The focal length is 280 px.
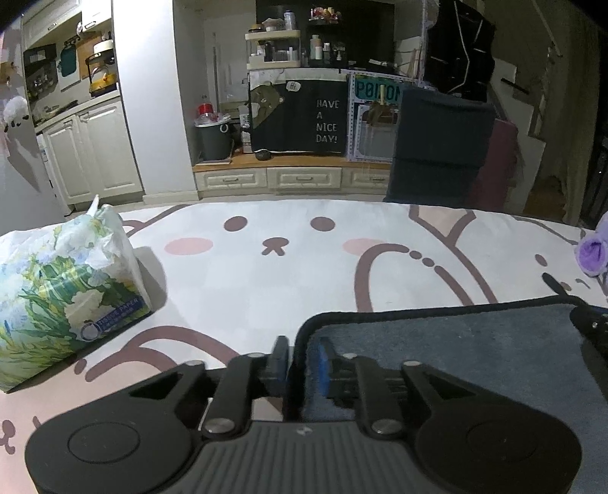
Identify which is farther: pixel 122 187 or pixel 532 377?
pixel 122 187

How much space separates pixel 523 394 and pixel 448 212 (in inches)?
9.26

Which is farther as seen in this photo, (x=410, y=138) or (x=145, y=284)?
(x=410, y=138)

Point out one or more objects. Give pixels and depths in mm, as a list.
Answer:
- grey towel (437, 341): 168 mm
- tissue pack (64, 296): 136 mm
- cartoon-print table cover (288, 273): 231 mm

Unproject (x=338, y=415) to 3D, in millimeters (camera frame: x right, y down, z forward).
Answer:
(19, 74, 138)

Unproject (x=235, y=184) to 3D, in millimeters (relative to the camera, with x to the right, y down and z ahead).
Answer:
(-460, -630, 1831)

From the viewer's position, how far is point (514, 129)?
1226mm

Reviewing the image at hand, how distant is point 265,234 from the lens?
270 mm

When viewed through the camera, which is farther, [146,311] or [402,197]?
[402,197]

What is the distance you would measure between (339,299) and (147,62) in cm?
191.7

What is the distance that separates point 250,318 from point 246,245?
84 millimetres

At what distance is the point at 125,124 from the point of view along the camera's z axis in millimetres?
1464

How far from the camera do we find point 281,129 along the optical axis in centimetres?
166.2

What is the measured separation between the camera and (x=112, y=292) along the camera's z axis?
16.4 cm

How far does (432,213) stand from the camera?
30.3 centimetres

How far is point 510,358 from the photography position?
6.03 inches

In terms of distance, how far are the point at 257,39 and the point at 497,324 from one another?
6.114 feet

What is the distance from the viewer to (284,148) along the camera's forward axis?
1.748 meters
